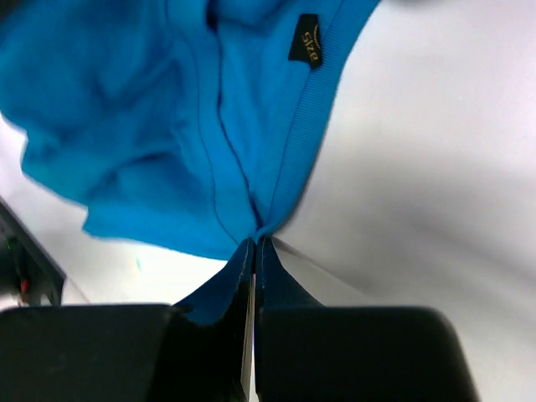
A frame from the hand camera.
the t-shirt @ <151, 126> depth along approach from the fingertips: 7.4 centimeters
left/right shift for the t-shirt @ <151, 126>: 6.2 centimeters left
